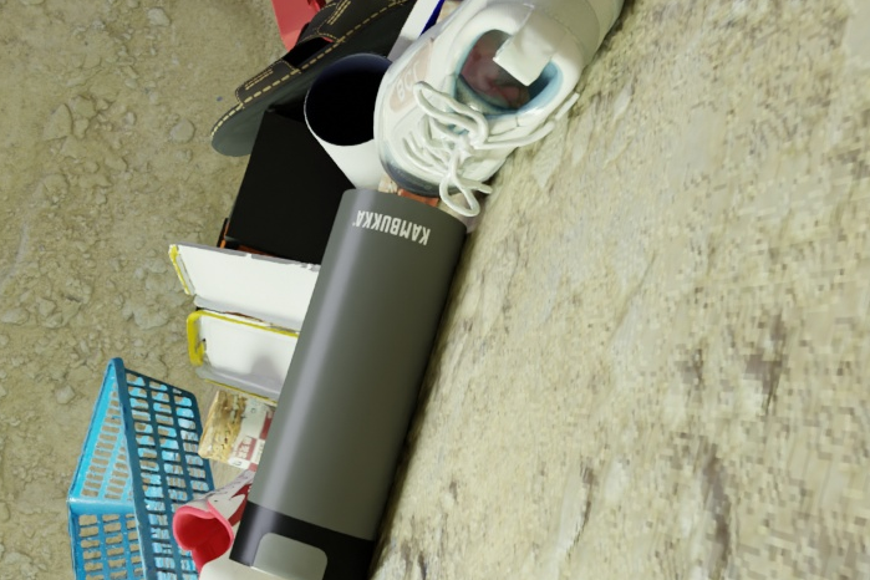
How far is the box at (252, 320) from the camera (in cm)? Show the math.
Edge pixels: (168, 252), (316, 281)
Physical span ≈ 11.9 cm
Span in the image = √((316 − 168)² + (281 − 252)²) = 151 px
Focal length ≈ 1140 px
Depth = focal length × physical span ÷ span in the image = 1140 × 11.9 ÷ 151 = 89.8 cm
